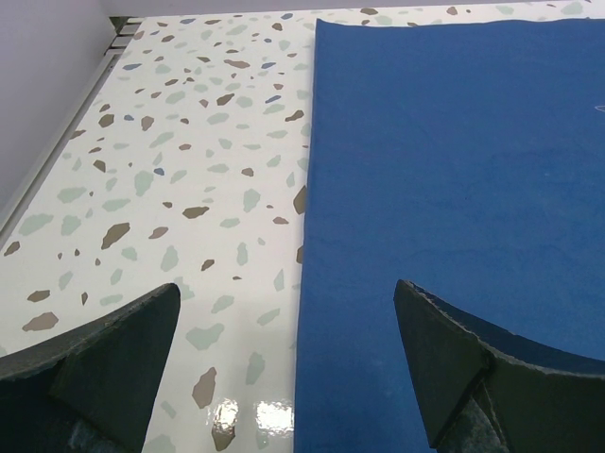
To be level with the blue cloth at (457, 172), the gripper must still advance 0.130m.
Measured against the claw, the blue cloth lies right.
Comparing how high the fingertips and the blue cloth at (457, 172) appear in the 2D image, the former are lower.
